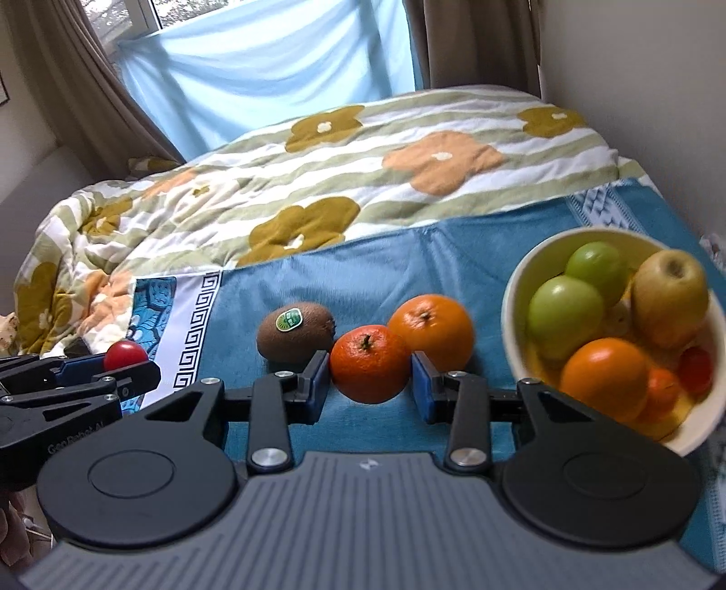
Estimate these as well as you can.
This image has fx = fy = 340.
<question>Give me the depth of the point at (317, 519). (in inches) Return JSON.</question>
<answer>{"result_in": 1.7}</answer>
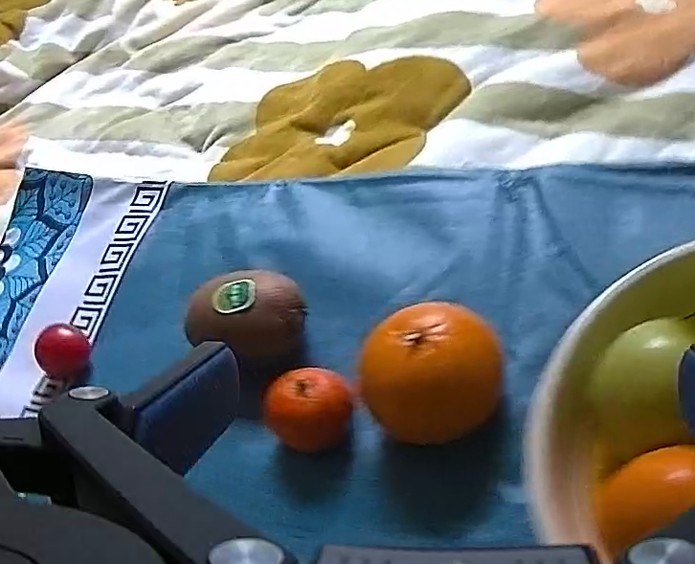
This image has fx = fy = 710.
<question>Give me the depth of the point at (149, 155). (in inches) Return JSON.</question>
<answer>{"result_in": 34.8}</answer>
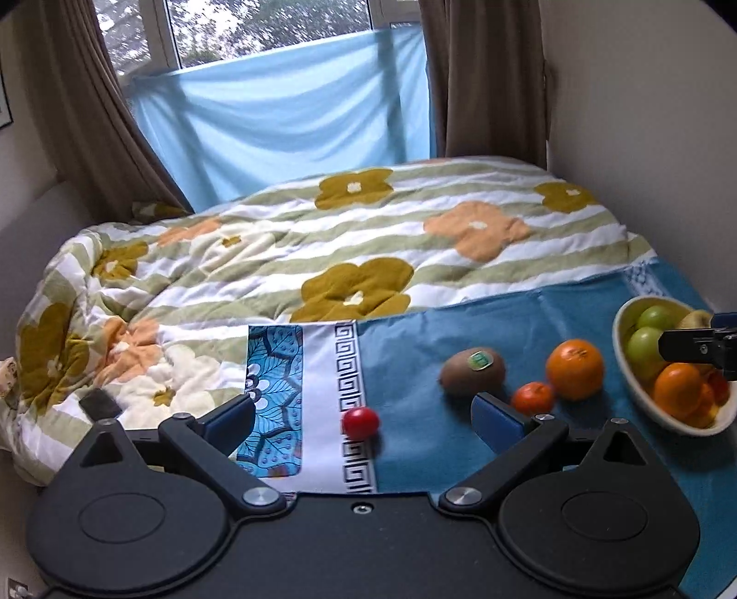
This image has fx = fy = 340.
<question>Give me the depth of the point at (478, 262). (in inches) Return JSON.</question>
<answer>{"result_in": 31.2}</answer>
